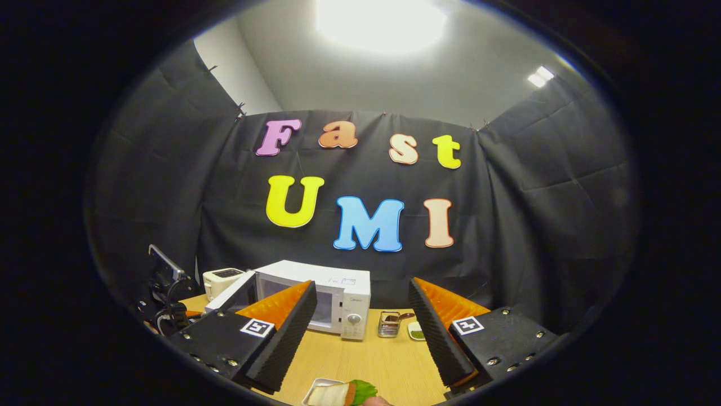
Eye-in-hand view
- Taking 500 millimeters as the threshold, is the spot at [486, 201] beyond it from the camera?
- Yes
- Estimate the camera's range to the spot at [210, 242].
- About 823 millimeters
- camera to the spot at [351, 95] distance pls
- About 2176 millimeters
- Depth estimate for the spot at [346, 69], please.
- About 1689 millimeters
- need distance the spot at [351, 95] to the spot at [419, 160]
- About 1986 millimeters
- depth of the spot at [285, 138]
- About 978 millimeters
